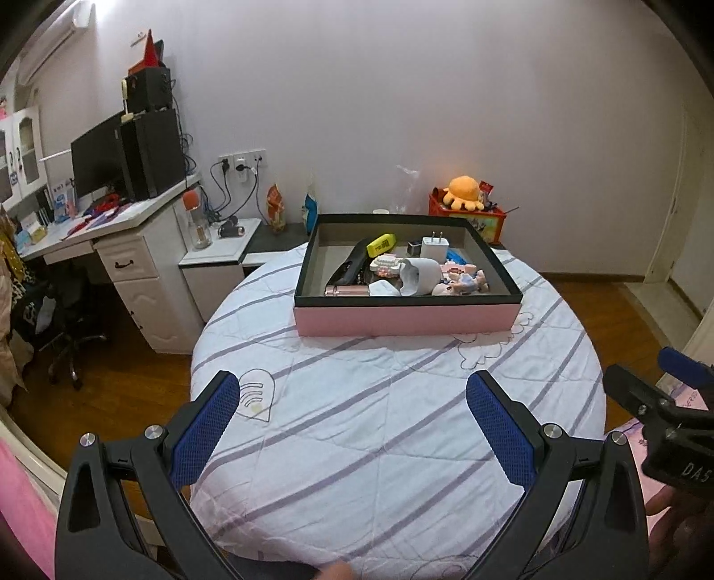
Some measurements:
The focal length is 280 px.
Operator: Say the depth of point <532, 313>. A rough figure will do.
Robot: The depth is 35 cm.
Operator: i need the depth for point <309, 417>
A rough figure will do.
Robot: Around 24 cm.
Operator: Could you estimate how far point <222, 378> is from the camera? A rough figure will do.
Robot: 10 cm or so.
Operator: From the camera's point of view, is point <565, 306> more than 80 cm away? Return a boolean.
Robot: false
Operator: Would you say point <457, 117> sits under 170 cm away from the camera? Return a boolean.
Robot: true
